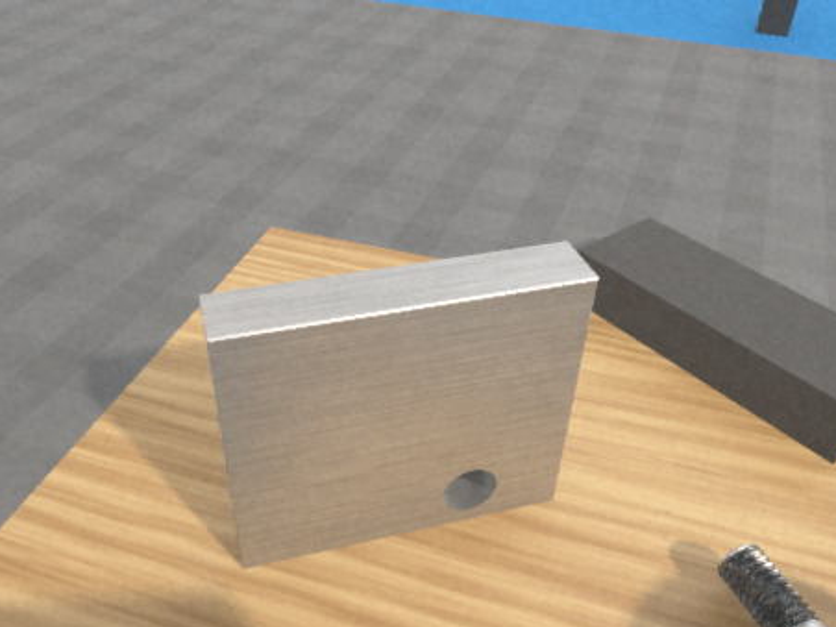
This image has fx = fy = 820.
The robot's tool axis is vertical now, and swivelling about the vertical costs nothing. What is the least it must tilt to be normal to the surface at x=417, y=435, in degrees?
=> About 90 degrees
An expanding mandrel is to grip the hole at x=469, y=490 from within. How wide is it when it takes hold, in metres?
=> About 0.020 m
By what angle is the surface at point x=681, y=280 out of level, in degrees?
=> About 0 degrees
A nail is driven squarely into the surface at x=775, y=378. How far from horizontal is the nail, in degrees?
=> About 1 degree
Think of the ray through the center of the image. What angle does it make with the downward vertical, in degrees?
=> About 54 degrees
